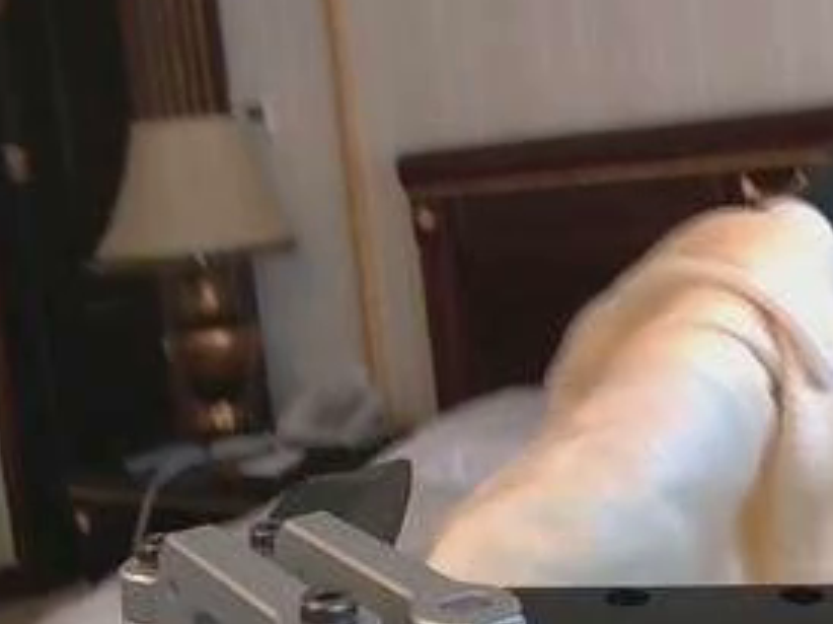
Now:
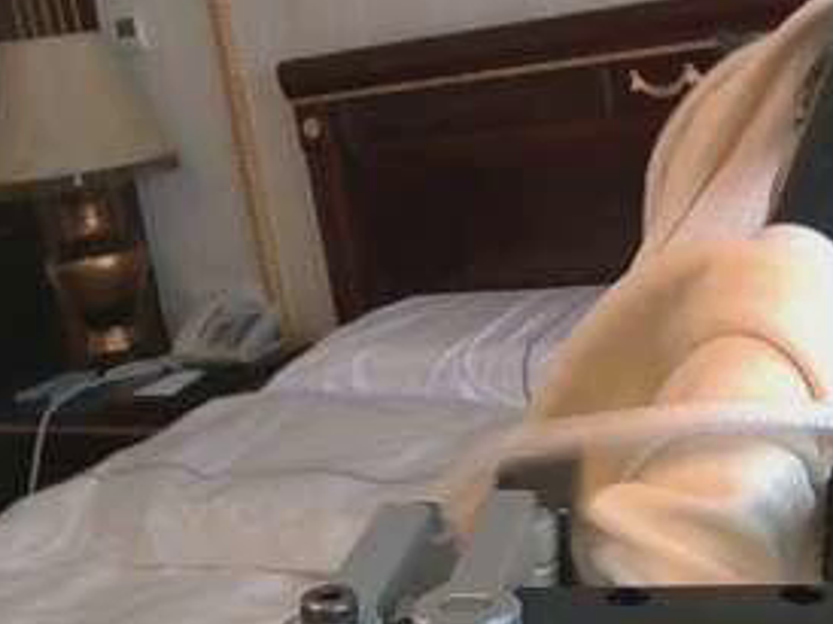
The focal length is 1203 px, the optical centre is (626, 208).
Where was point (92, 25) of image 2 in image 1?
[225, 111]
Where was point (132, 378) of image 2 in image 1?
[236, 454]
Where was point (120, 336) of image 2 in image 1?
[227, 410]
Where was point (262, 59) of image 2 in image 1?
[383, 150]
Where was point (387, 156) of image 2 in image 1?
[498, 251]
